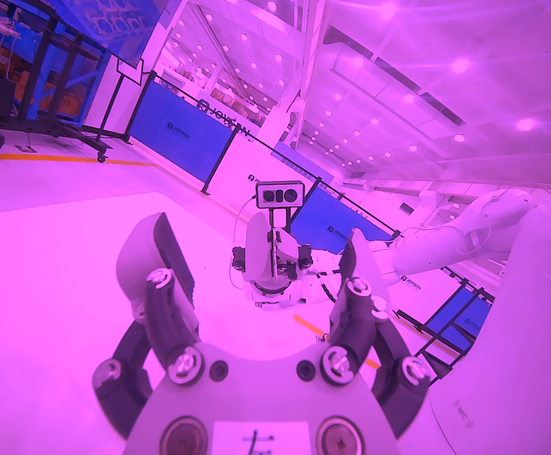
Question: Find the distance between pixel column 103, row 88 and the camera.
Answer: ~2.34 meters

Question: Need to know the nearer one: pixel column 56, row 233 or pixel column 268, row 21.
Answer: Pixel column 56, row 233

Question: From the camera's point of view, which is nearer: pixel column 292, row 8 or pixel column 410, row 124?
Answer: Pixel column 292, row 8

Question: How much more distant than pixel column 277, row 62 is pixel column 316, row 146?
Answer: ~1.53 meters

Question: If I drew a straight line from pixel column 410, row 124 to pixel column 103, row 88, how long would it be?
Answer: ~5.71 meters

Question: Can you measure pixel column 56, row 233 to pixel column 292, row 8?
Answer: ~5.31 meters

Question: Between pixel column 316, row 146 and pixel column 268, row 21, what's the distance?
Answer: ~3.56 meters

